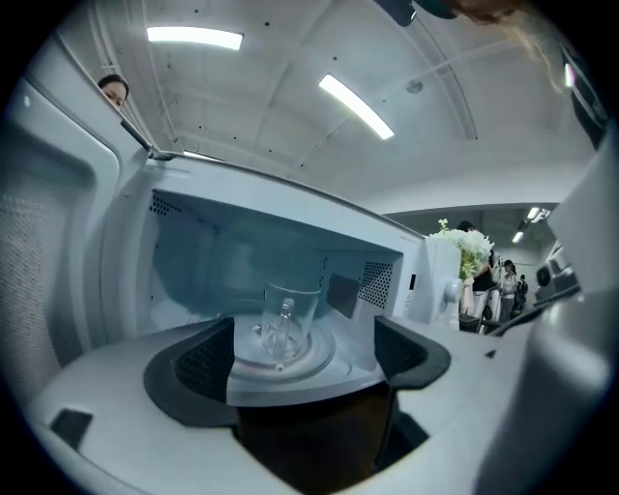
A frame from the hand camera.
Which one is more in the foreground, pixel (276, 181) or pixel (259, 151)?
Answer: Pixel (276, 181)
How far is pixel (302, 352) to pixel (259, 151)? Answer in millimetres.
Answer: 5167 millimetres
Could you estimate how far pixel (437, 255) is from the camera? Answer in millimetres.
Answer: 165 millimetres
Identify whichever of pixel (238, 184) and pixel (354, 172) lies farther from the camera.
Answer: Pixel (354, 172)
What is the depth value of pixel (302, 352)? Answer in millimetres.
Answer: 188 millimetres
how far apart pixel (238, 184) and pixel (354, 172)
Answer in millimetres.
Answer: 4697 millimetres
